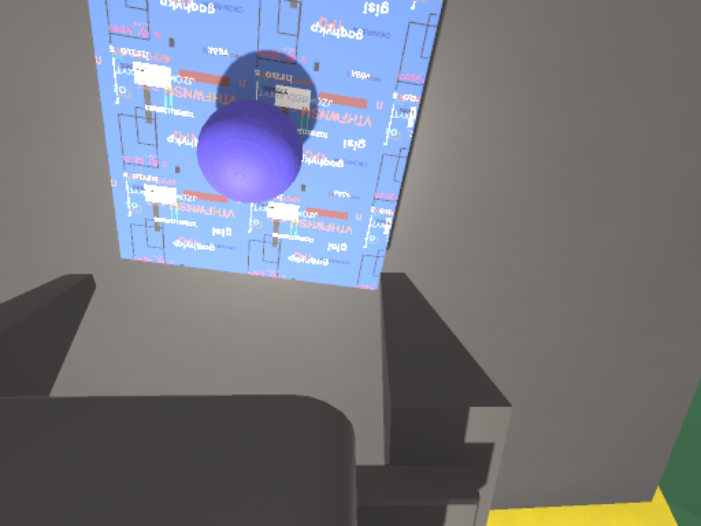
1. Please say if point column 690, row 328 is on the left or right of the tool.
Right
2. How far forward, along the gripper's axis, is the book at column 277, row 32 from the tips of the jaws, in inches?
Approximately 4.0 in
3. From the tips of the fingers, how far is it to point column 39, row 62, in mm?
Approximately 173 mm
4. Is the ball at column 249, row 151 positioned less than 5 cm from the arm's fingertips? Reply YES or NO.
NO
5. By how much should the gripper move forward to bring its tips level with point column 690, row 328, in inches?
Approximately 5.2 in
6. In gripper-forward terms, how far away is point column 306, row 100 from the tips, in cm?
Approximately 10.2 cm
